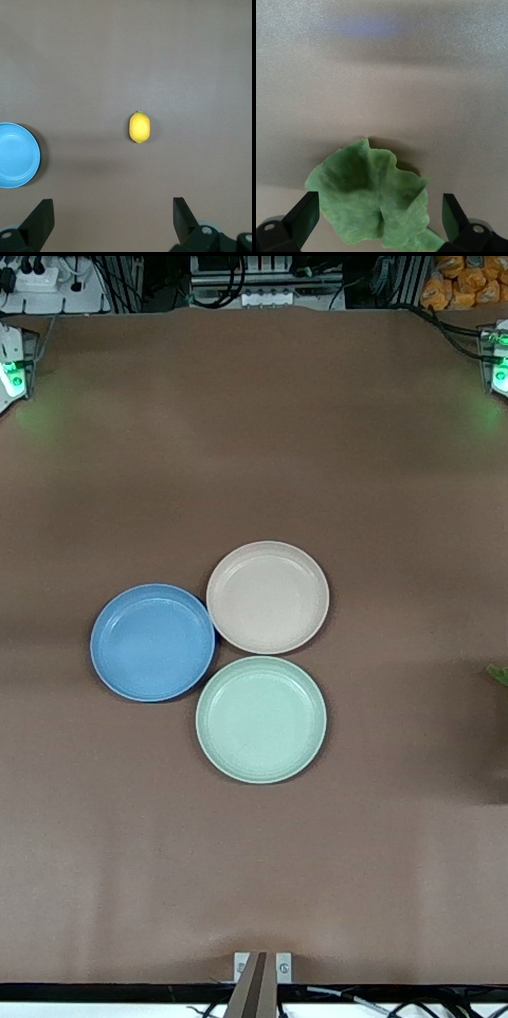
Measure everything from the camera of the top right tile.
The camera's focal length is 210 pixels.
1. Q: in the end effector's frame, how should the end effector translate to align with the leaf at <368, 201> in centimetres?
Left by 0.9 centimeters, up by 0.4 centimeters.
